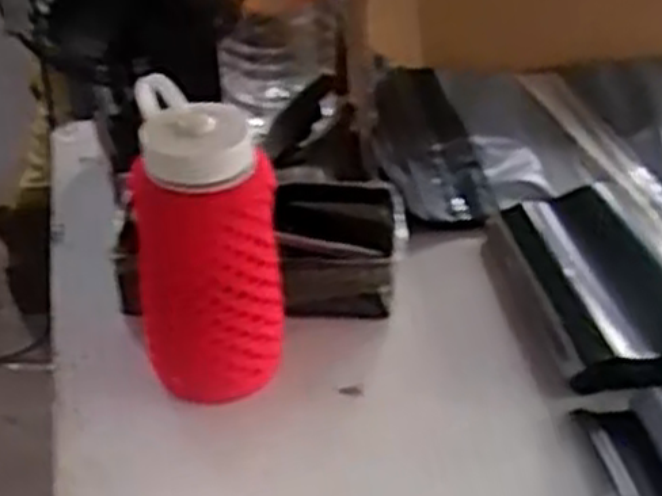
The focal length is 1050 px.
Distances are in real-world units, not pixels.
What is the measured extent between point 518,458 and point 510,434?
2.1cm

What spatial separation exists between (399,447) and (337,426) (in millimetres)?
48

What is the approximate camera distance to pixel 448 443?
2.379 ft

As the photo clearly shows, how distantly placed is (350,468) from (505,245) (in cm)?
26.0

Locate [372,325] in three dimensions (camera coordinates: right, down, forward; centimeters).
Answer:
(3.3, 6.1, 82.7)

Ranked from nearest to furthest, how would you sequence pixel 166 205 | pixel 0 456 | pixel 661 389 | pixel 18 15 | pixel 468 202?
pixel 166 205, pixel 661 389, pixel 18 15, pixel 468 202, pixel 0 456

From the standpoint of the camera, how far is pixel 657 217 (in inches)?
34.72

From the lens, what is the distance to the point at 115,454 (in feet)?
2.315

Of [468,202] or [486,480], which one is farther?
[468,202]

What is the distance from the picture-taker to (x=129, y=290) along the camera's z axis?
81.3cm

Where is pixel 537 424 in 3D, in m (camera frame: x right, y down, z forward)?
(0.143, 0.123, 0.730)

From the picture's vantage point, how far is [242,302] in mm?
706

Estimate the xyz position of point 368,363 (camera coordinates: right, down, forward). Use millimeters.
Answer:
(28, 87, 789)

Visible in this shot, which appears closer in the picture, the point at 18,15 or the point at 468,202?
the point at 18,15

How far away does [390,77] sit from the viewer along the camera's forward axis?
3.364 ft

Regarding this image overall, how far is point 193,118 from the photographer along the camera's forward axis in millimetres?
666

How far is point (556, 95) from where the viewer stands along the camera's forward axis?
1.036m

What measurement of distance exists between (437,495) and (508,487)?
0.153 feet

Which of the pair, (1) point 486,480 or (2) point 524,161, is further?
(2) point 524,161

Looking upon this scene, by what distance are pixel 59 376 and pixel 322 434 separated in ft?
0.651

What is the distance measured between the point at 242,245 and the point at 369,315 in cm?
17.9

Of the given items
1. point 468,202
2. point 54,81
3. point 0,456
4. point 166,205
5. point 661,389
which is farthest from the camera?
point 54,81

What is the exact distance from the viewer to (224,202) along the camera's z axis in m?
0.664
